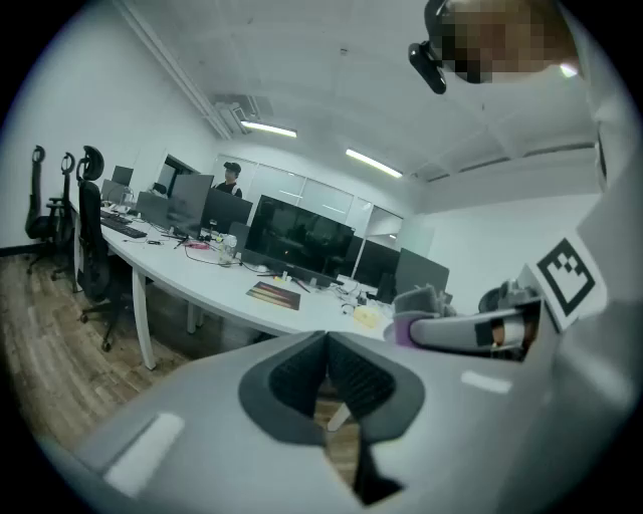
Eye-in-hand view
Q: Let me know the depth of the small dark rectangle at pixel (274, 295). Roughly is fine.
A: 0.7 m.
Q: Let me know the depth of the spot at (365, 123). Roughly is fine.
A: 2.4 m.
Q: Let me know the depth of the spot at (435, 175). Roughly is fine.
A: 3.1 m.
Q: Let me know the depth of the spot at (325, 210). Roughly is fine.
A: 3.5 m.
Q: Let me know the depth of the spot at (220, 179). Roughly is fine.
A: 3.1 m.
Q: Let me know the depth of the spot at (447, 261). Roughly is fine.
A: 2.4 m.
Q: Is the spot at (288, 298) nearer to the camera than the spot at (433, 168), or the other way round?
A: The spot at (288, 298).
